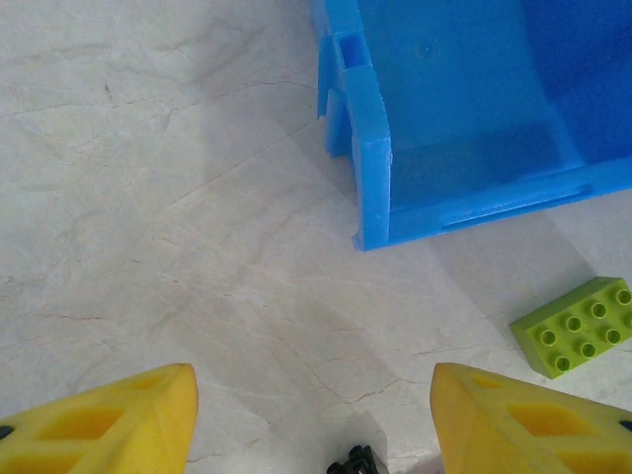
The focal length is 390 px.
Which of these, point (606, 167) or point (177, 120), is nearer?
point (606, 167)

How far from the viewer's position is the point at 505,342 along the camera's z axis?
233mm

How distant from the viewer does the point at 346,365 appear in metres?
0.232

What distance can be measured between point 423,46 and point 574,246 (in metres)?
0.155

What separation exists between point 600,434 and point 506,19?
10.29 inches

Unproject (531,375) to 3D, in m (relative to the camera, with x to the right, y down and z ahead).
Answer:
(0.133, 0.083, 0.231)

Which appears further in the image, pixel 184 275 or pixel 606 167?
pixel 184 275

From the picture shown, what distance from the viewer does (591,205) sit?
0.238m

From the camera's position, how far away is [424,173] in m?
0.236

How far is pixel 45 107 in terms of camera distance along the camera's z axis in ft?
0.793

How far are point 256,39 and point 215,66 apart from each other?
0.102ft

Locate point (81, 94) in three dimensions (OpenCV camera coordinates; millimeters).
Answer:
(-144, -91, 242)

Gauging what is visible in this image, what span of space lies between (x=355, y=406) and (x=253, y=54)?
0.226 metres

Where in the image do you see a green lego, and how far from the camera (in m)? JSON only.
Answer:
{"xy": [578, 327], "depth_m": 0.212}

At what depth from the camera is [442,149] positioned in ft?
0.777

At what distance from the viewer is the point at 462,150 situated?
0.237m

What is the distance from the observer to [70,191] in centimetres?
23.8

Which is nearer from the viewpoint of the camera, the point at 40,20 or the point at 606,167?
the point at 606,167
